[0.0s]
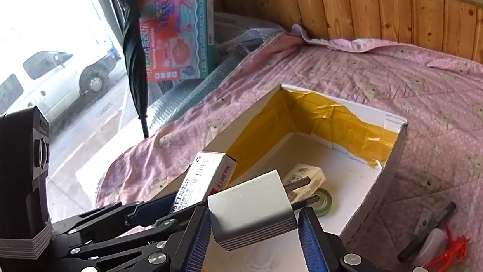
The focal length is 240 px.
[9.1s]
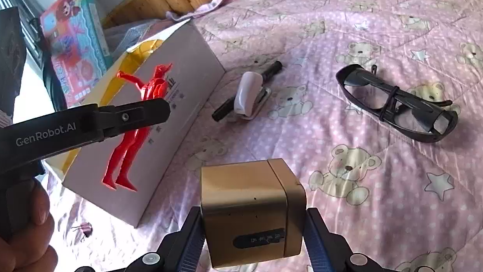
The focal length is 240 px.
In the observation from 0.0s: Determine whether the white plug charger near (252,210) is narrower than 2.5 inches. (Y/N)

Y

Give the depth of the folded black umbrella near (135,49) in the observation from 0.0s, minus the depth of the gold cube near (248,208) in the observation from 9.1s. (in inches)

21 inches

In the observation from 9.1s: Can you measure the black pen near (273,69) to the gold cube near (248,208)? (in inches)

approximately 11 inches

